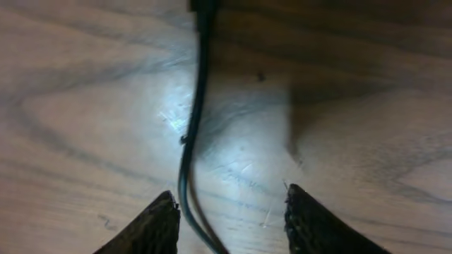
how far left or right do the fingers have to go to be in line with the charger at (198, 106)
1.1 centimetres to the left
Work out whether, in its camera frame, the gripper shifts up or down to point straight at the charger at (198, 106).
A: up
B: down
A
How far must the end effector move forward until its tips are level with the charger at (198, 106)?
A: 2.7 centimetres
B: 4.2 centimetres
A
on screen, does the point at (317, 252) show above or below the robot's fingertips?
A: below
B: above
A
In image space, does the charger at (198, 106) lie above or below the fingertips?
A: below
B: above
B
